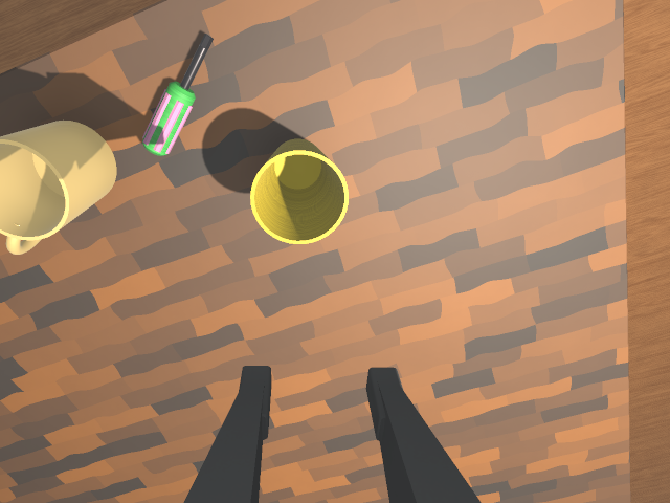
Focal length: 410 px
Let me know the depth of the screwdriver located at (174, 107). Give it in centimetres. approx. 33.0 centimetres
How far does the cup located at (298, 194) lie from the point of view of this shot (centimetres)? approx. 38.3 centimetres
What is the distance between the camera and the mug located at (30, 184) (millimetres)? approx. 347 millimetres
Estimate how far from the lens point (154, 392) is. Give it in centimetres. approx. 49.3 centimetres
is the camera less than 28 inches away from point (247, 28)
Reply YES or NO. YES
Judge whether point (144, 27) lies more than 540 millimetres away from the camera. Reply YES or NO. NO
